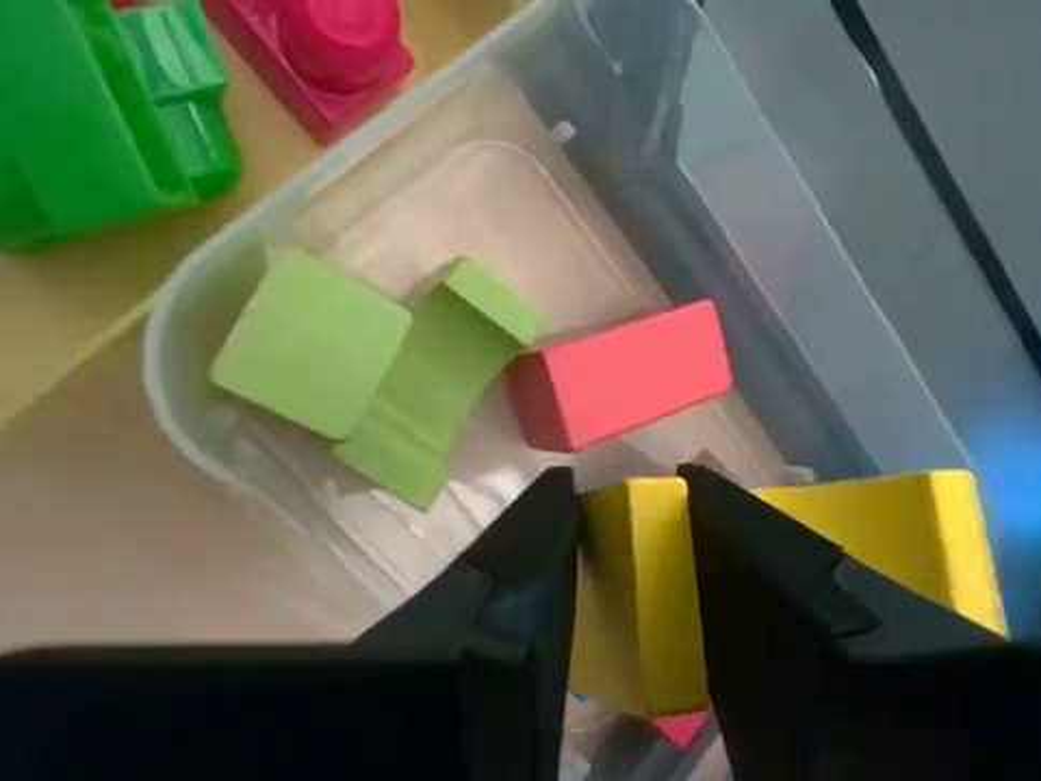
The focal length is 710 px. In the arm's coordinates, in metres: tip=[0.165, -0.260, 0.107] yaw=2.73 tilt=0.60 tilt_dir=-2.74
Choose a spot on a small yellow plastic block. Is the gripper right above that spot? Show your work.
Small yellow plastic block: pixel (909, 534)
Where the gripper would land: (456, 479)
Error right in the image ≈ 0.032 m
Error up in the image ≈ -0.003 m
Image right, in the arm's axes = (cos(yaw), sin(yaw)) = (cos(2.73), sin(2.73)) = (-0.916, 0.400)
Image up, in the arm's axes = (-sin(yaw), cos(yaw)) = (-0.400, -0.916)
Move = error right * image right + error up * image up = 0.032 * (-0.916, 0.400) + (-0.003) * (-0.400, -0.916) = (-0.028, 0.016) m
Goal = tip + move = (0.165, -0.260) + (-0.028, 0.016) = (0.137, -0.244) m
Length of the move = sqrt((-0.028)^2 + 0.016^2) = 0.032 m
Lined up (within 0.02 m)? 0.032 >= 0.02, so no
